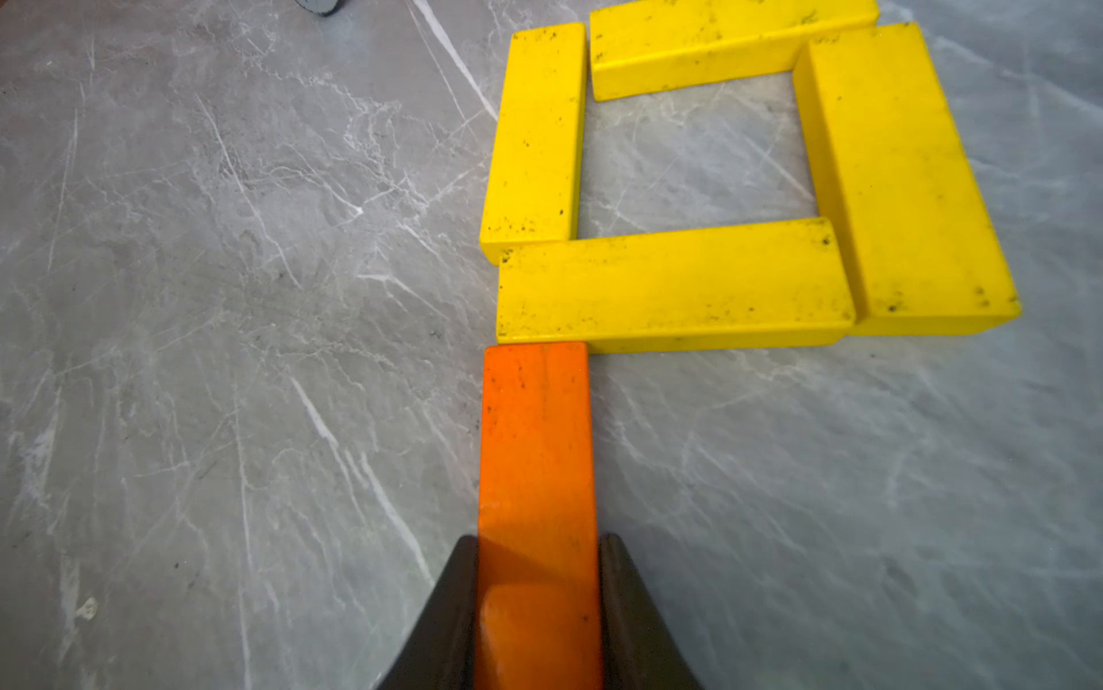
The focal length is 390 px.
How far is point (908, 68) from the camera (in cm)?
11.2
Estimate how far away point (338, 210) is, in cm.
16.0
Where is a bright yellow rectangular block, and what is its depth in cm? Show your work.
Position in the image: (748, 286)
Endpoints: (498, 310), (845, 279)
Apparent span = √((845 - 498)² + (310 - 279)²) = 348 px
Physical span ≈ 9.1 cm
Depth = focal length · physical span / apparent span = 390 · 9.1 / 348 = 10.2 cm
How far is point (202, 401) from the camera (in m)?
0.143
